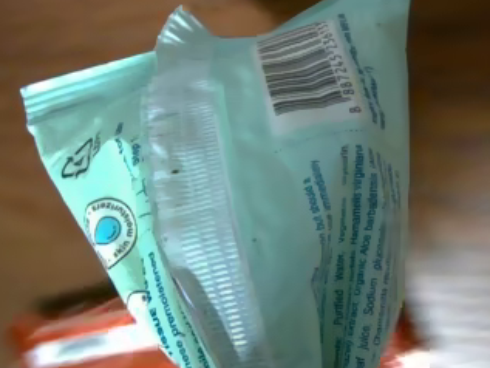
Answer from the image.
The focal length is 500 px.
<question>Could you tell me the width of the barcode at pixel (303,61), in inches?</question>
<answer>0.5 in</answer>
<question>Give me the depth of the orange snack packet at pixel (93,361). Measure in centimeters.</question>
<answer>20.5 cm</answer>
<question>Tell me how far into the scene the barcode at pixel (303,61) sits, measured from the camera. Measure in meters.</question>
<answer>0.079 m</answer>
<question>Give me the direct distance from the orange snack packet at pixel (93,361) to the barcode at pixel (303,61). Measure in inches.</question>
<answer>6.7 in</answer>
